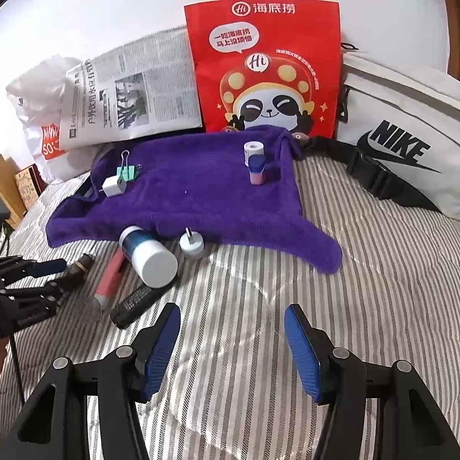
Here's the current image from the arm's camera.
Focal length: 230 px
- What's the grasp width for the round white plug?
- 2.8 centimetres
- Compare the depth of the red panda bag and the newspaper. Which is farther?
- The newspaper
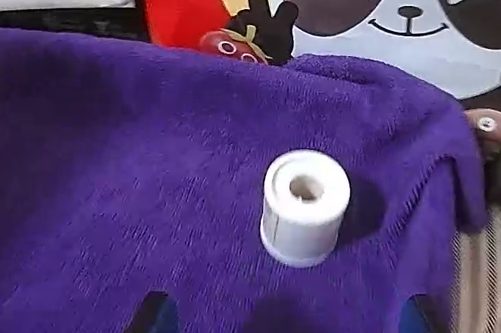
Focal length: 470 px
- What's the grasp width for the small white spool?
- 2.7 centimetres
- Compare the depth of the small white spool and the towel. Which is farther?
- The towel
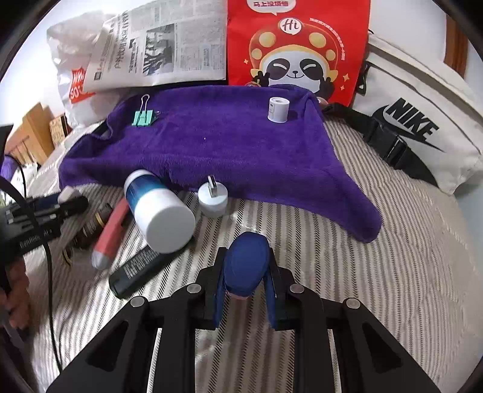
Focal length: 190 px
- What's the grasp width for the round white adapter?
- 2.7 centimetres
